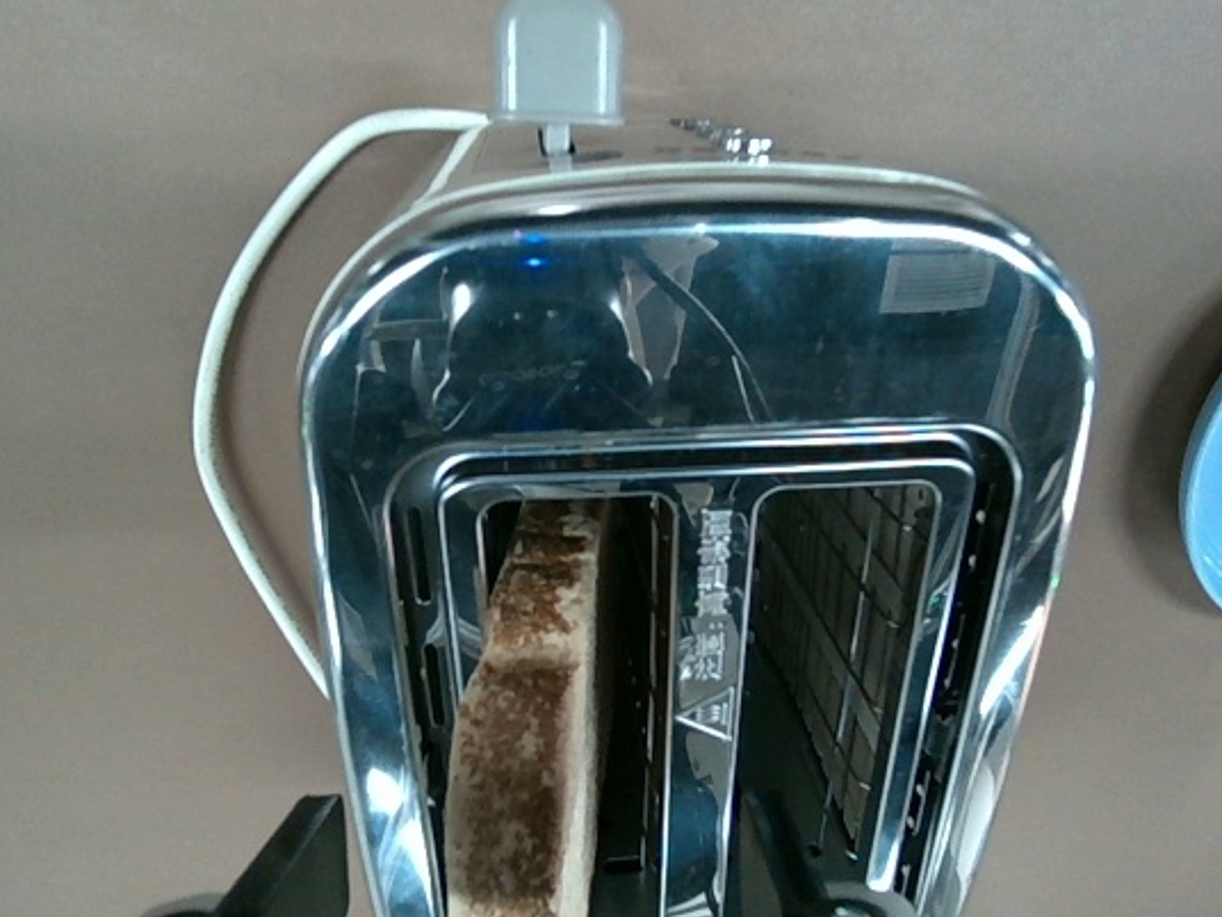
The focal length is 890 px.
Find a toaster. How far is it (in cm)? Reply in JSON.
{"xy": [810, 368], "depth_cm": 15.3}
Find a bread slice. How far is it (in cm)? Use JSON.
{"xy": [532, 721], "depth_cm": 15.1}
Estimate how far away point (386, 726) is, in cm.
17.9
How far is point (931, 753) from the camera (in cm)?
20.3
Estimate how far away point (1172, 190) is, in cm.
33.3
